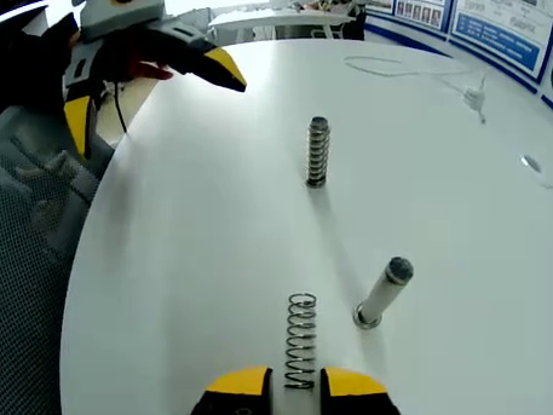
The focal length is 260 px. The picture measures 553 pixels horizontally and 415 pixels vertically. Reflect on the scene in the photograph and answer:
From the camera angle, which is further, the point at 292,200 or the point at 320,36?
the point at 320,36

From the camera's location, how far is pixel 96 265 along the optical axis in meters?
0.169

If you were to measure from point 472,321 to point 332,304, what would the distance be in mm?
99

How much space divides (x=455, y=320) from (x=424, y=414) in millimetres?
64

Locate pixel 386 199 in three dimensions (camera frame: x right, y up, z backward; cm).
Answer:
(8.9, 0.9, -19.4)

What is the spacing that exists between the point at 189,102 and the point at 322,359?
0.383m

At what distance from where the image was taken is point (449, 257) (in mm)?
153

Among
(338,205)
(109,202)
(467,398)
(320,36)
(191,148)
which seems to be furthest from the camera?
(320,36)

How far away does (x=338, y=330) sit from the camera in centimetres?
12.7

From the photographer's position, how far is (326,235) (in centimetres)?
17.2

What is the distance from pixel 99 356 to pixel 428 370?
0.688ft

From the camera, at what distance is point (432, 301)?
0.433 ft

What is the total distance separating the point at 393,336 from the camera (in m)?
0.121

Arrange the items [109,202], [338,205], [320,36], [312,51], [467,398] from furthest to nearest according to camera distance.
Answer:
[320,36]
[312,51]
[109,202]
[338,205]
[467,398]

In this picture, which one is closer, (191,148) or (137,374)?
(137,374)

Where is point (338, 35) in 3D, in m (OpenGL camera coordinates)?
(0.508, 1.605, -1.904)

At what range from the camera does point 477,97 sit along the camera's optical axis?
1.059 ft

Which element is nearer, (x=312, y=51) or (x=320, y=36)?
(x=312, y=51)

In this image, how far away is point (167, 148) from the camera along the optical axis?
27.0 cm

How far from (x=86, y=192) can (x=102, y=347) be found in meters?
0.208

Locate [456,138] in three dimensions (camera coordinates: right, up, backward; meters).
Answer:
(0.231, 0.102, -0.267)

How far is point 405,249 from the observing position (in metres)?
0.160

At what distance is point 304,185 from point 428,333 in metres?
0.144
